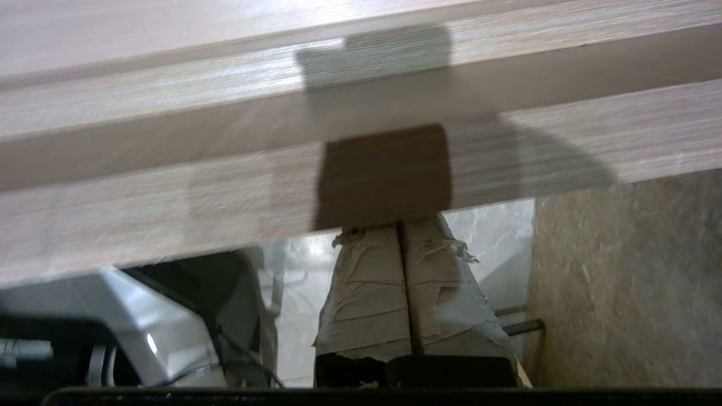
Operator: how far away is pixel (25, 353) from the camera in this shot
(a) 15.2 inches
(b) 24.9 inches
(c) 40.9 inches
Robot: a
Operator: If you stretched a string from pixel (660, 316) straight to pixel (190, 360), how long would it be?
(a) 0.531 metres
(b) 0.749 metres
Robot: a
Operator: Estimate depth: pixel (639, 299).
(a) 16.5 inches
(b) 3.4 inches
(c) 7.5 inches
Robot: a
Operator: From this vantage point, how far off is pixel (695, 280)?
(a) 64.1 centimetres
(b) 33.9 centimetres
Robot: b
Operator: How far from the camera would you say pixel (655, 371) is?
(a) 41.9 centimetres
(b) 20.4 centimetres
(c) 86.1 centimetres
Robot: a
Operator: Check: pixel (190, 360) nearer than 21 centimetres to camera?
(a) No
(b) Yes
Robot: a
